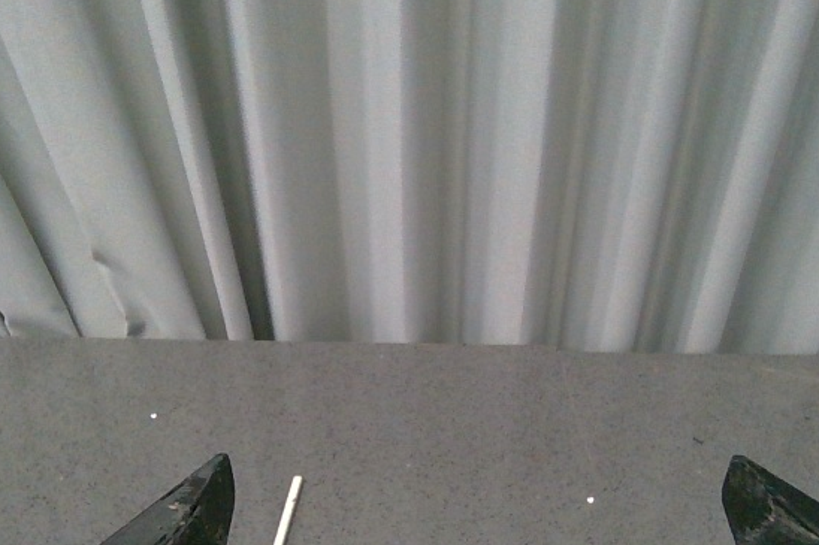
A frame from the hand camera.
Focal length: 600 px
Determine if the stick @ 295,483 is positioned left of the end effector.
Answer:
Yep
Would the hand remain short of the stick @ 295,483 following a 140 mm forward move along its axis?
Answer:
Yep
